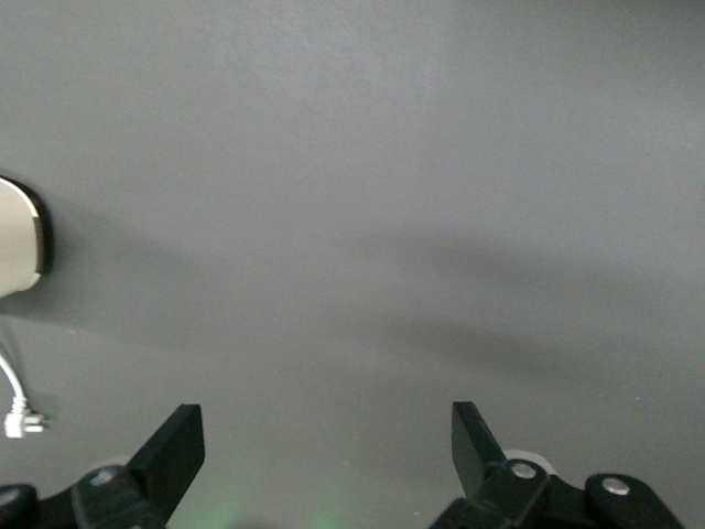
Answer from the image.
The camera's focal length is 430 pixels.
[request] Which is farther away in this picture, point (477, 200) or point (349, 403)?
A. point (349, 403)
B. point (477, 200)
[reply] A. point (349, 403)
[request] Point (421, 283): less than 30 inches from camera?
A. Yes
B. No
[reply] A. Yes
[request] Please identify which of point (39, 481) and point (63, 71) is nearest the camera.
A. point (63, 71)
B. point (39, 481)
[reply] A. point (63, 71)
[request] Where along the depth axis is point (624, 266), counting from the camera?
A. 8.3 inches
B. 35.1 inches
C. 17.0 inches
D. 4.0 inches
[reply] C. 17.0 inches
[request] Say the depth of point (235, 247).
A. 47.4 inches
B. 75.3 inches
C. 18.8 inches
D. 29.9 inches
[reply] C. 18.8 inches
